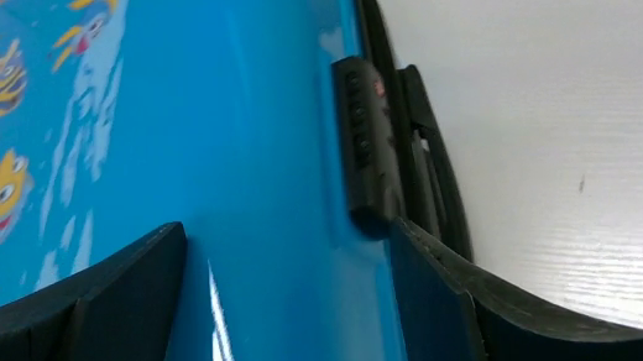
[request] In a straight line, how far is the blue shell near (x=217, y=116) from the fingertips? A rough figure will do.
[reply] About 5 cm
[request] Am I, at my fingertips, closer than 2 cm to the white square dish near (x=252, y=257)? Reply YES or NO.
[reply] I can't tell, because I don't see any white square dish.
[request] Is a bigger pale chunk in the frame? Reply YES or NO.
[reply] NO
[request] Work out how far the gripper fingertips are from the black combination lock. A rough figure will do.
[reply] About 5 cm
